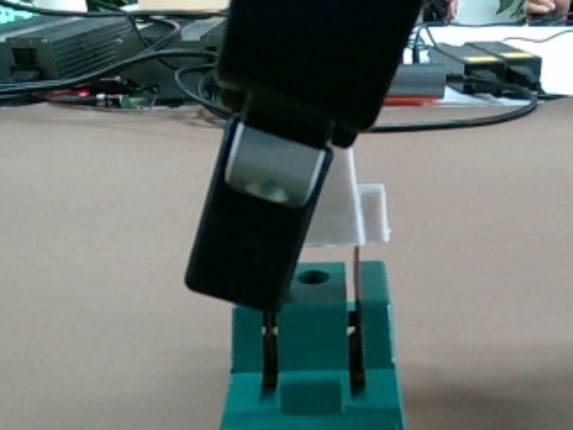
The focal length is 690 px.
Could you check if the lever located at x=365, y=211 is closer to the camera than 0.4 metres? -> yep
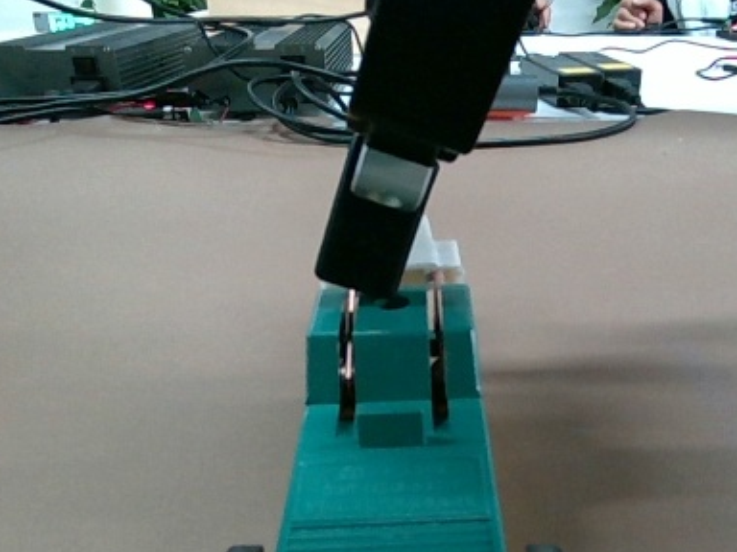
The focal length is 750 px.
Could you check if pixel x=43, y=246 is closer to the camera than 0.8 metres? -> yep
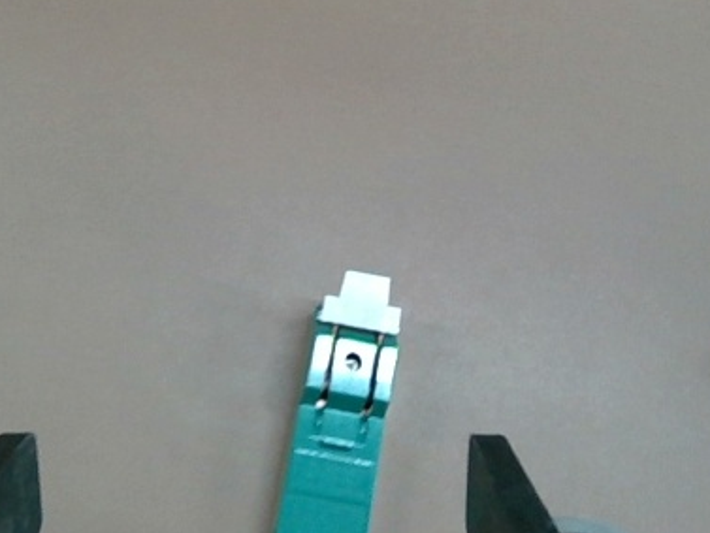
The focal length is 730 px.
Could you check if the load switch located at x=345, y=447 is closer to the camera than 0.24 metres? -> nope
